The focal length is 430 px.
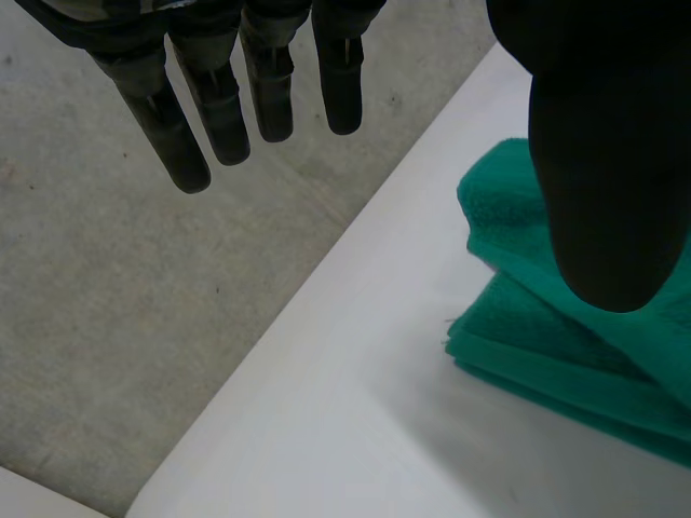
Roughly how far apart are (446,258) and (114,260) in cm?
47.1

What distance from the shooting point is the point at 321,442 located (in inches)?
13.22

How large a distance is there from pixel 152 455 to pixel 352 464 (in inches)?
19.02

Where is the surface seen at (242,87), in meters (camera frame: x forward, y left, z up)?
(0.627, 0.155, 0.260)

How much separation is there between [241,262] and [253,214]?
7.7cm

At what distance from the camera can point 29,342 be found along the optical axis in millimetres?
573

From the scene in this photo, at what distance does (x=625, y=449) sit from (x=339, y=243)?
53.4cm

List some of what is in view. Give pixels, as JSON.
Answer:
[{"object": "green towel", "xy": [561, 335]}]

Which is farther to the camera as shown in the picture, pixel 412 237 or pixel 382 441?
pixel 412 237

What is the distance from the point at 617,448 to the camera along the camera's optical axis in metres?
0.17

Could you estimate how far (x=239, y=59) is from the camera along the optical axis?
620 millimetres

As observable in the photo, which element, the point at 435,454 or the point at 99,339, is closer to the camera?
the point at 435,454

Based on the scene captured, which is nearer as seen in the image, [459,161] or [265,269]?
[459,161]

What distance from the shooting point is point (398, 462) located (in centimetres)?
26.1

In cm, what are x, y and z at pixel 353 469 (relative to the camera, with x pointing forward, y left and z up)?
(28.7, -0.5, -14.1)

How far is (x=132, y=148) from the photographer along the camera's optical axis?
23.22 inches

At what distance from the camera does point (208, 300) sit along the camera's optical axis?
644mm

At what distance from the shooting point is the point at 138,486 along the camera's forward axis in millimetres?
636
